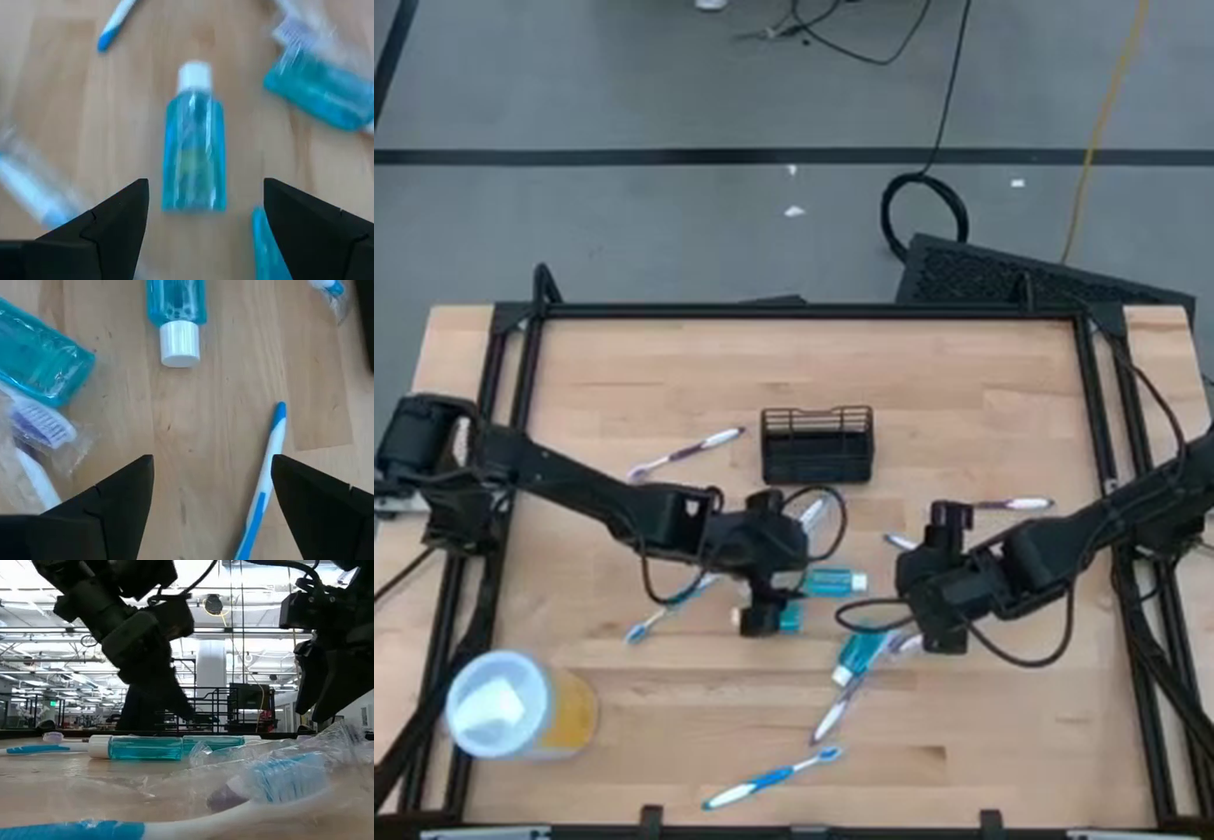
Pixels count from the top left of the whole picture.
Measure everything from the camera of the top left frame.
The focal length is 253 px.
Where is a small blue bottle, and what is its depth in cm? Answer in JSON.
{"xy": [194, 147], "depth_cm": 13.8}
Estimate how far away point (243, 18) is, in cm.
20.1
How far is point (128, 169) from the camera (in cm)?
15.5
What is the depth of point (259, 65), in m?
0.185
